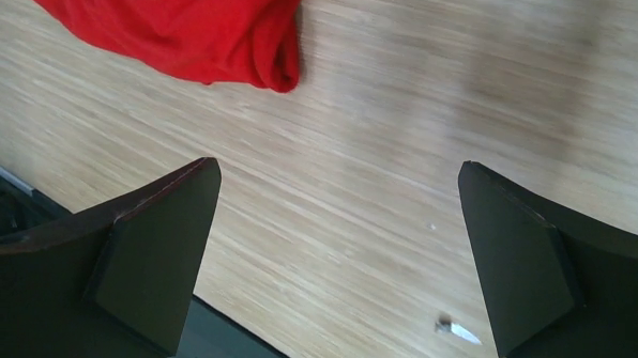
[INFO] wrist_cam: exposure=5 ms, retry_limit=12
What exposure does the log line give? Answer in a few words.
5 ms

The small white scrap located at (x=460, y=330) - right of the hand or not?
Yes.

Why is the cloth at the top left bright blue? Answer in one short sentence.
The cloth is red, not blue.

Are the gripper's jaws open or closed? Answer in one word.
Open

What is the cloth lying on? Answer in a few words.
A light wood-grain surface

